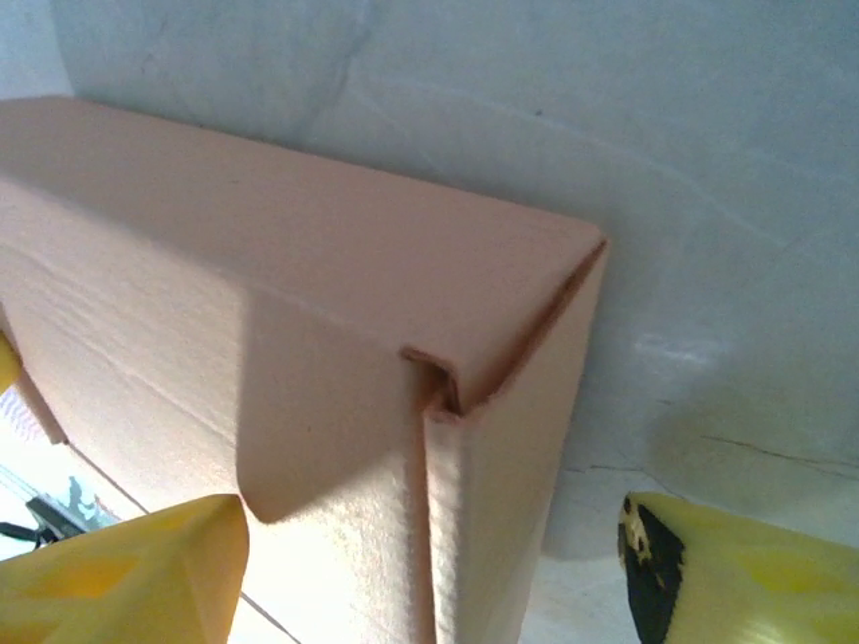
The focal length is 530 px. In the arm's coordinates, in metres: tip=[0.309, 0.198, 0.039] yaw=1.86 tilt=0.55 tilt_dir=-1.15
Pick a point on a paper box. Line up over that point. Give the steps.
Paper box: at (344, 342)
Where the gripper would land: (431, 522)
Gap right in the image: about -0.001 m
Gap up in the image: about 0.045 m
Image right, in the arm's axes = (cos(yaw), sin(yaw)) = (cos(1.86), sin(1.86)) = (-0.285, 0.958)
Image up, in the arm's axes = (-sin(yaw), cos(yaw)) = (-0.958, -0.285)
Move = gap right * image right + gap up * image up = -0.001 * (-0.285, 0.958) + 0.045 * (-0.958, -0.285) = (-0.043, -0.014) m
Target = tip + move = (0.309, 0.198) + (-0.043, -0.014) = (0.266, 0.184) m
Length of the move = sqrt((-0.043)^2 + (-0.014)^2) = 0.045 m
Already lined up (within 0.02 m)? 0.045 >= 0.02, so no
